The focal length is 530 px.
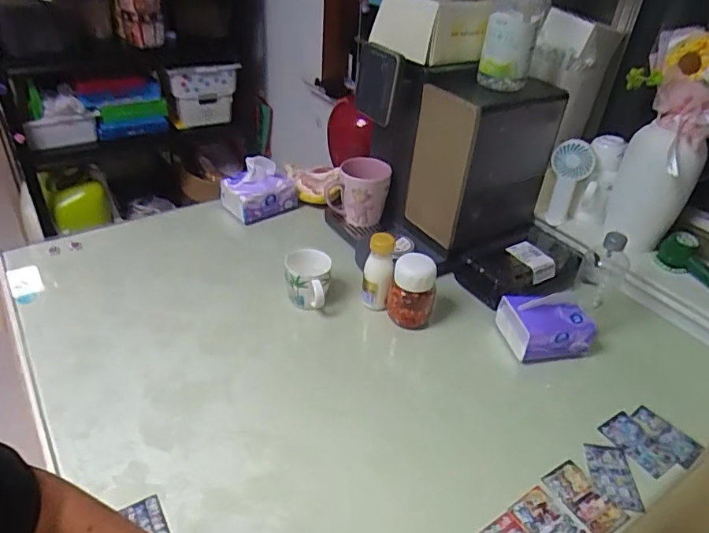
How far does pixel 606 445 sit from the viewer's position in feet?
2.457

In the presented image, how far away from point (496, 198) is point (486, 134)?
0.164 meters

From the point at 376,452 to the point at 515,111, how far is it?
0.598m

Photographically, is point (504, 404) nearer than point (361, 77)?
Yes

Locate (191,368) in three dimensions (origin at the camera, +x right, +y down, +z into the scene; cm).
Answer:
(-24.4, 15.3, 79.4)

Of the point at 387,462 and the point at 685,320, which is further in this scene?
the point at 685,320

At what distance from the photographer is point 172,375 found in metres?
0.777

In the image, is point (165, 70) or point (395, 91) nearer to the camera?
point (395, 91)

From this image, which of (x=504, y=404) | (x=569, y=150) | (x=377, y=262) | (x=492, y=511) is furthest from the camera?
(x=569, y=150)

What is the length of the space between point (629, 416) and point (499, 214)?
0.456 meters

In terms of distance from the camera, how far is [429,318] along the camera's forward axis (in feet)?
2.989

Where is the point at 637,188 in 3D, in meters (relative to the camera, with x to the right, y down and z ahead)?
(0.529, -0.145, 0.991)

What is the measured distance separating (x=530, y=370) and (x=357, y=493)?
35.7cm

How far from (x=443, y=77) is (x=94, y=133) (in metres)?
1.304

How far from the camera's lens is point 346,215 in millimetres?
1109

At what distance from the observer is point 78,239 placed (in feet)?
3.394

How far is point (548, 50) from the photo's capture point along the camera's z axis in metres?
1.053

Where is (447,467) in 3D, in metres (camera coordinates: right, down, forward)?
(0.123, 0.265, 0.699)

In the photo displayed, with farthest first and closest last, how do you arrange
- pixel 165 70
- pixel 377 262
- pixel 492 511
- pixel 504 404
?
pixel 165 70
pixel 377 262
pixel 504 404
pixel 492 511

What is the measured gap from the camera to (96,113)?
1.728 meters

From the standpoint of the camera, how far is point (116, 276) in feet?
3.138

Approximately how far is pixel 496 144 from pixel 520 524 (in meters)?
0.606

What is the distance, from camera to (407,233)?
40.19 inches
